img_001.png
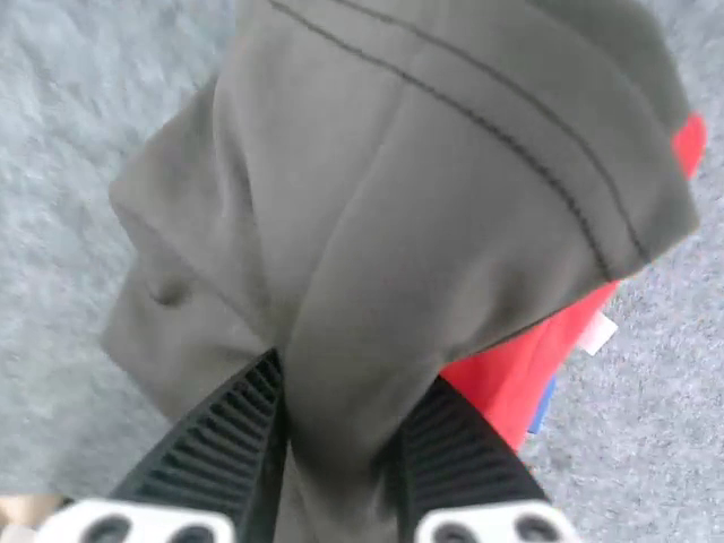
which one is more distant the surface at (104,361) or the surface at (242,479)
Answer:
the surface at (104,361)
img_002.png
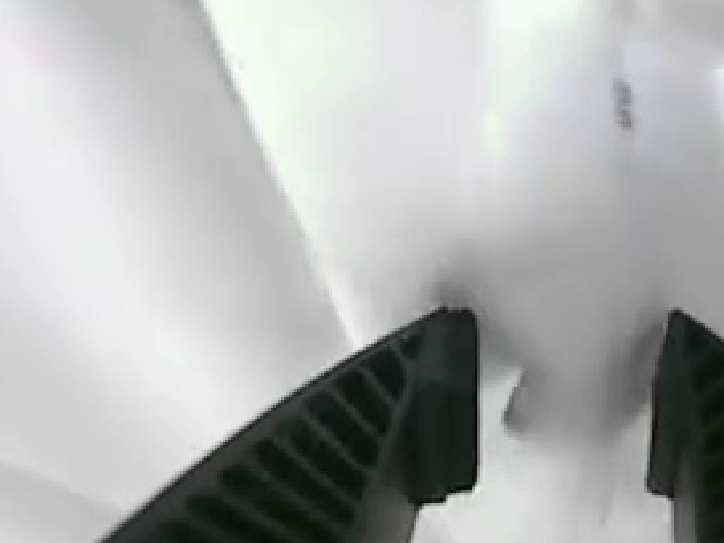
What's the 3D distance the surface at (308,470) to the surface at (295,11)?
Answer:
44 millimetres
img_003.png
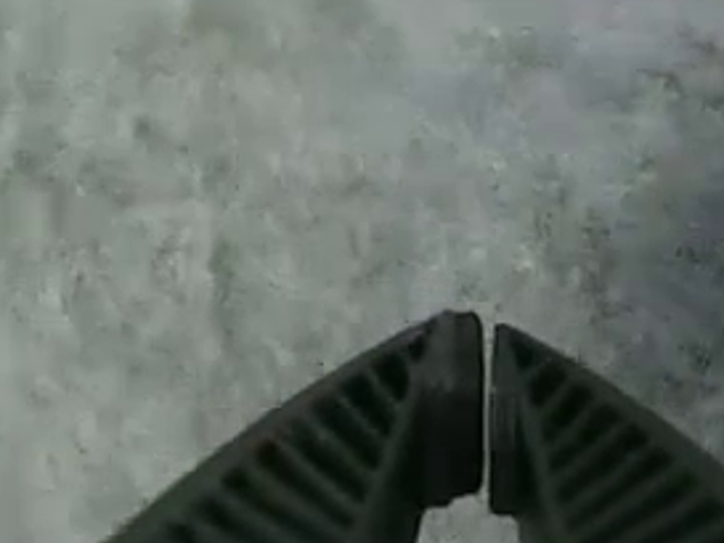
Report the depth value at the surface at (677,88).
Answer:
208 millimetres
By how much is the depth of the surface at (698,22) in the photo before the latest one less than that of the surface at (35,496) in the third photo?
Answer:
100 millimetres
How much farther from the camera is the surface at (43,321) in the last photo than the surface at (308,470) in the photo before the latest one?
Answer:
106 millimetres
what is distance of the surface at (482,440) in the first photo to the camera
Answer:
95 millimetres
